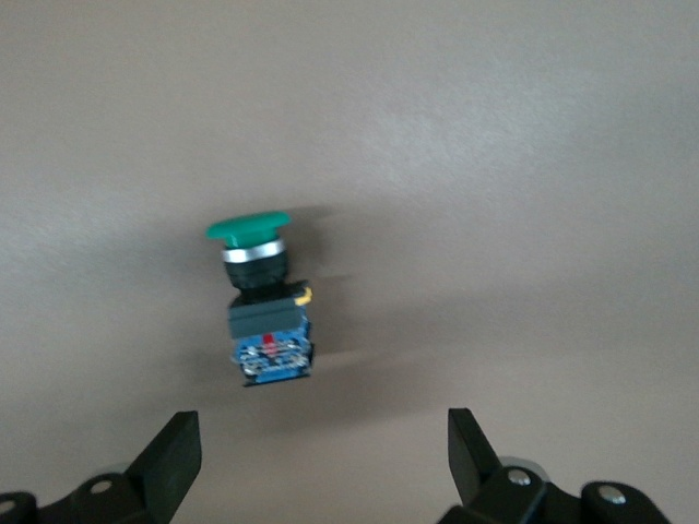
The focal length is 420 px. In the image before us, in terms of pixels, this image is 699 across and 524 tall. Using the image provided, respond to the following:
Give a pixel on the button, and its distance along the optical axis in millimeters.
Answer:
(262,300), 202 millimeters

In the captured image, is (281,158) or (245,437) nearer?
(281,158)

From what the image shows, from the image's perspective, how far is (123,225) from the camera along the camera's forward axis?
0.713 feet

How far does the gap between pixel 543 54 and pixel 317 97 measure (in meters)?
0.11

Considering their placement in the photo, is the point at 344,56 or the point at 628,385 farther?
the point at 628,385

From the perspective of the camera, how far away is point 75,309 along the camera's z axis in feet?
0.74

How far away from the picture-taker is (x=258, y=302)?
0.661ft

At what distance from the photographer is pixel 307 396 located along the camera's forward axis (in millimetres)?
231

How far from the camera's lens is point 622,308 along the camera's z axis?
0.22 metres

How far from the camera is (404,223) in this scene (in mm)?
213

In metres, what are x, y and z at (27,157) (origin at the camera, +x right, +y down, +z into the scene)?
(-0.165, -0.054, 0.212)

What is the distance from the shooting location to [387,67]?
201 mm

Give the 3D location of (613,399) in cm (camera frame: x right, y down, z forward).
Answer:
(14.1, 7.3, 22.6)

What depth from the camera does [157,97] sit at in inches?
8.10

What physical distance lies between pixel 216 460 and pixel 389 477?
3.86 inches

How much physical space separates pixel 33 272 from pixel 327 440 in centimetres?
18.2

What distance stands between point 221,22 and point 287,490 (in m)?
0.25
